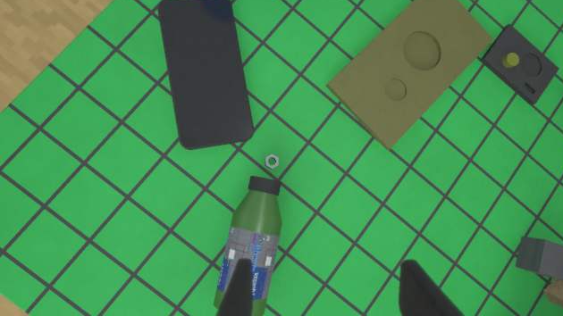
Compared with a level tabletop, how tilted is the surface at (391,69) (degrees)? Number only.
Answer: 0
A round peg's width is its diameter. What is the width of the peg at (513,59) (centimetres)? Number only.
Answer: 1.5
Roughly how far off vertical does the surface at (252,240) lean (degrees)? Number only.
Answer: 82
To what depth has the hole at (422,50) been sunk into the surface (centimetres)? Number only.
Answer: 0.5
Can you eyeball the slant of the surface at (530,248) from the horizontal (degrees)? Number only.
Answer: 90
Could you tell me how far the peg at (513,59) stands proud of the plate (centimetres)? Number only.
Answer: 0.8
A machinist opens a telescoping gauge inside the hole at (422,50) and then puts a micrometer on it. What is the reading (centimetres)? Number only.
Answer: 4.5
